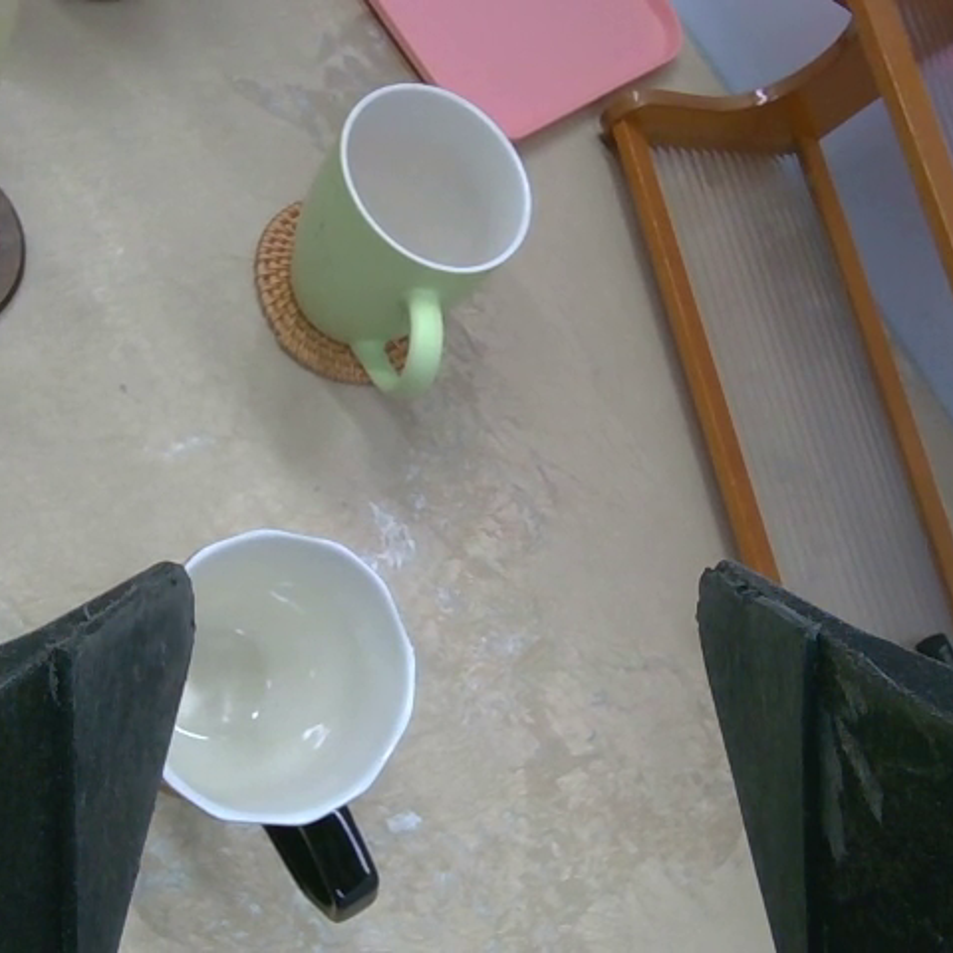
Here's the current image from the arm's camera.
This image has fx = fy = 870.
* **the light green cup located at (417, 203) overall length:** 114 millimetres
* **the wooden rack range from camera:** 566 millimetres
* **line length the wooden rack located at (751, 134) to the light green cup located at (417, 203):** 304 millimetres
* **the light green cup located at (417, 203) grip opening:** 74 millimetres
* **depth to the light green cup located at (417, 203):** 378 millimetres
